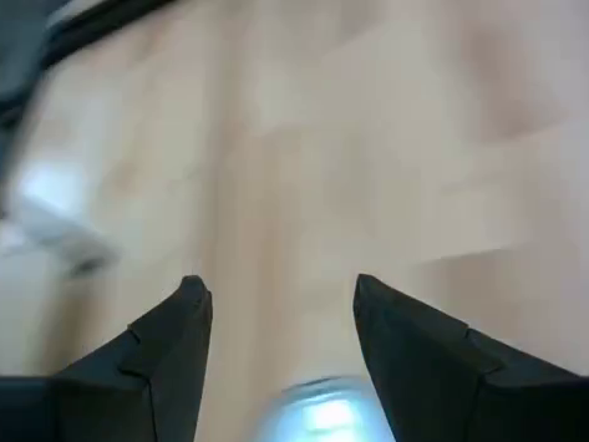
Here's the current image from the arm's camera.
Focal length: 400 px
Operator: The silver-topped tin at <323, 417> closer than 0.06 meters to the fingertips?
Robot: no
